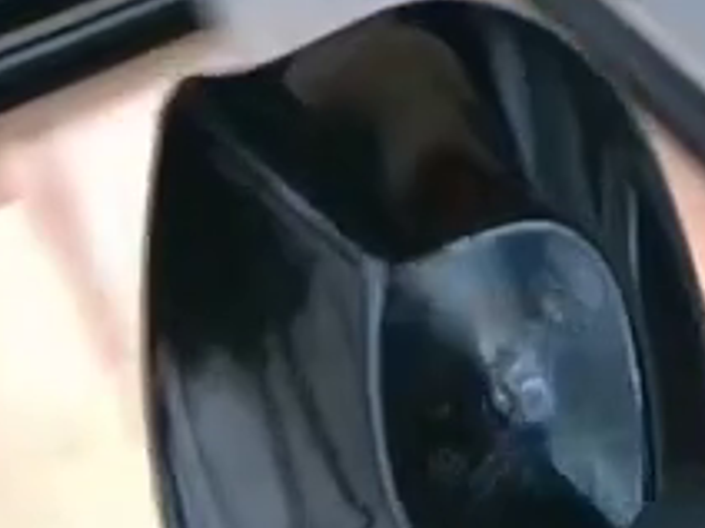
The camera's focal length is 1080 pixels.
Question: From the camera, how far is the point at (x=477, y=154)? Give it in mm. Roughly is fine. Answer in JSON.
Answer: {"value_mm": 137}

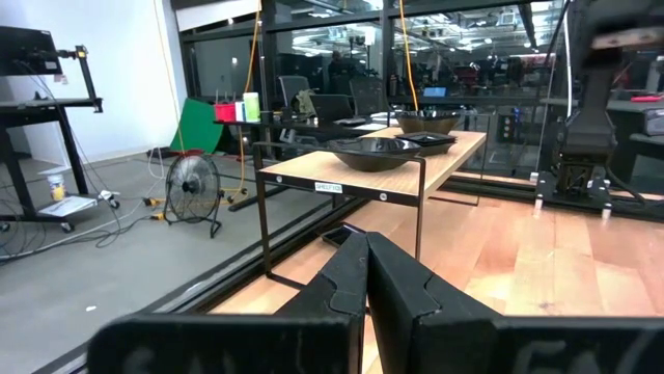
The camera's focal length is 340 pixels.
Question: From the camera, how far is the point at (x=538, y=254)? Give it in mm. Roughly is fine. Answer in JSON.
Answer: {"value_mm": 487}

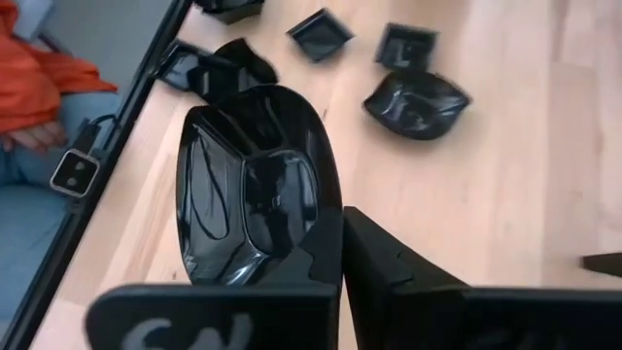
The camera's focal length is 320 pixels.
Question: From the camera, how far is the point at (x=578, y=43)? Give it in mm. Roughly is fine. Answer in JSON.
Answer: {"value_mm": 364}

